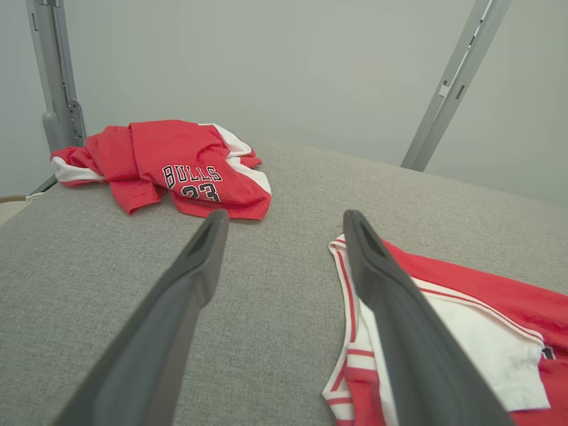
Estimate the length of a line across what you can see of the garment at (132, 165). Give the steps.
Real size ≈ 24.0 cm
Edges: (51, 162), (261, 171)
Size in the image = √((261 − 51)² + (171 − 162)²) = 210 px
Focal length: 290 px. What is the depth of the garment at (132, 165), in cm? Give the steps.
Depth = focal length × real size / size in the image = 290 × 24.0 / 210 = 33.1 cm
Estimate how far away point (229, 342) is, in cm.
21.2
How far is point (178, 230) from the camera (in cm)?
28.5
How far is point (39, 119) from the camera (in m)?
0.684
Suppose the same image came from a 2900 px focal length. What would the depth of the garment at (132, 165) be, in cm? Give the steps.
Depth = focal length × real size / size in the image = 2900 × 24.0 / 210 = 331.4 cm
